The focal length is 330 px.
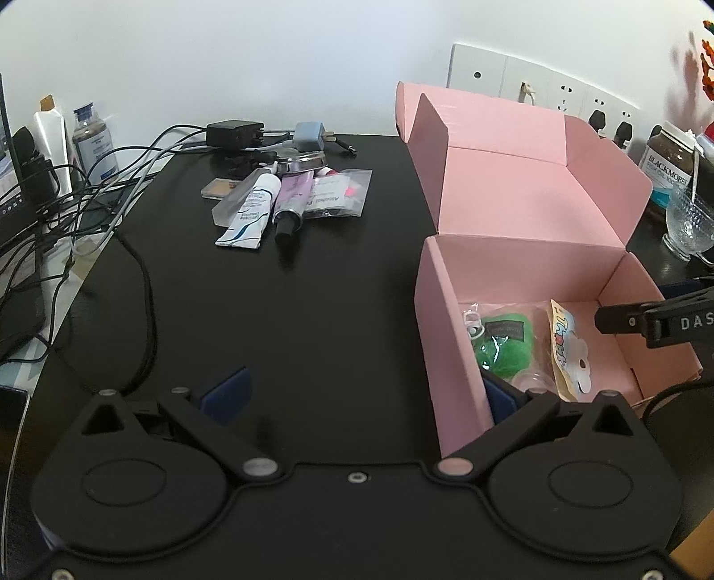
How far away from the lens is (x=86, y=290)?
0.697 ft

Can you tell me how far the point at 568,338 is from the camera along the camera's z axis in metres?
0.184

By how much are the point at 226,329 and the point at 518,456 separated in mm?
186

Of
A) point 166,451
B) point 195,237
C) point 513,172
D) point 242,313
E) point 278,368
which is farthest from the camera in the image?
point 195,237

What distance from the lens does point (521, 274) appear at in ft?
0.666

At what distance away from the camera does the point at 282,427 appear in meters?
0.160

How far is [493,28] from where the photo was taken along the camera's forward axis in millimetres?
348

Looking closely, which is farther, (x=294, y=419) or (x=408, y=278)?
(x=408, y=278)

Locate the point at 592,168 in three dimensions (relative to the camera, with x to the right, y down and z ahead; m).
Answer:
(0.208, -0.107, 0.226)

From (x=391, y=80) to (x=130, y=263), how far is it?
0.409 meters

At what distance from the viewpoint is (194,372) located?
17.7cm

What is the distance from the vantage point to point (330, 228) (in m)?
0.282

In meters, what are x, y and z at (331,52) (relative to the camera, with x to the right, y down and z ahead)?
(-0.037, -0.330, 0.378)

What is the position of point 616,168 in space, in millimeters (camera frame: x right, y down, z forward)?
(211, -98, 197)

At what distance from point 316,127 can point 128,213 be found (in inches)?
9.42

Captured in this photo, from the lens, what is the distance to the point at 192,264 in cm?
24.1

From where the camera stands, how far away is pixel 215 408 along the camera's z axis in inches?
3.82

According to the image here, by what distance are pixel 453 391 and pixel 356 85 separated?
0.442 metres

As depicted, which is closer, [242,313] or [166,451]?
[166,451]

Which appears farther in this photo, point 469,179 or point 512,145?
point 512,145

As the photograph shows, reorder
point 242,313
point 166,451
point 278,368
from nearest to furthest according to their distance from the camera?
point 166,451 → point 278,368 → point 242,313

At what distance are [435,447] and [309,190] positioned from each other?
23.6cm

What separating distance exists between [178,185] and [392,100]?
0.319 metres
